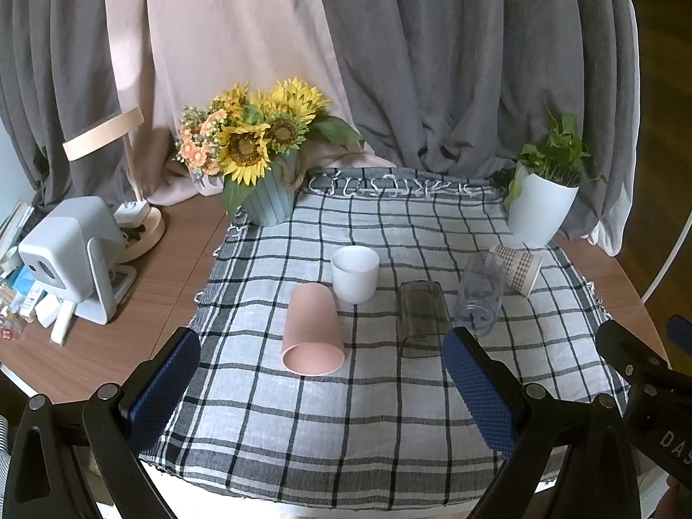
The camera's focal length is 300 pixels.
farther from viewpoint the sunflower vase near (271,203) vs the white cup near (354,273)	The sunflower vase.
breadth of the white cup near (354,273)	6.2 cm.
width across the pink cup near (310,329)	6.7 cm.
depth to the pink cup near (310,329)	31.9 cm.
